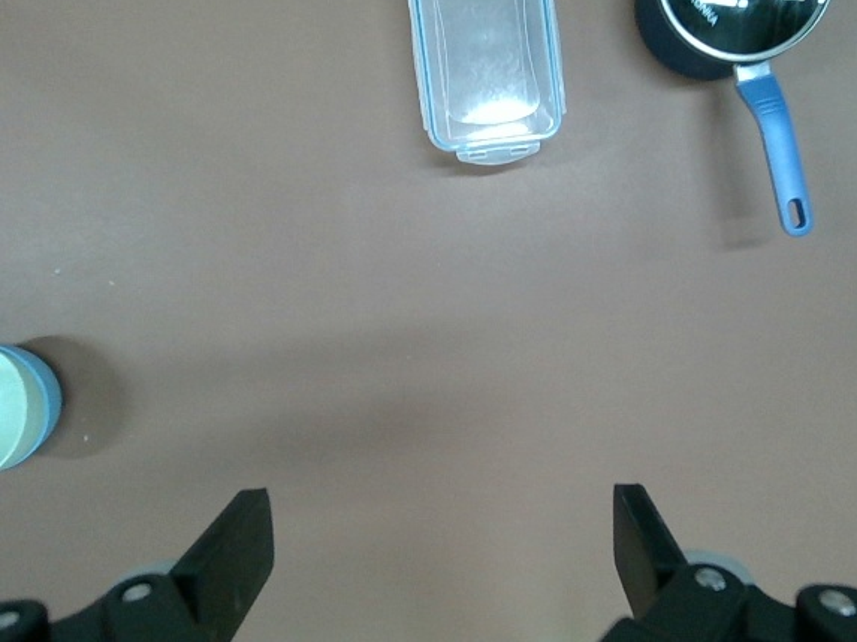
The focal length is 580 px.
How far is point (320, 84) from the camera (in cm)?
62.0
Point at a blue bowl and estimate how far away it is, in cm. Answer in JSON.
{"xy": [53, 406], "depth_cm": 60.9}
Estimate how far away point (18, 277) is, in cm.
62.9
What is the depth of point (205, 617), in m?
0.12
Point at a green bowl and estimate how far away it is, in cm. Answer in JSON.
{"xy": [12, 425], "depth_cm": 57.1}
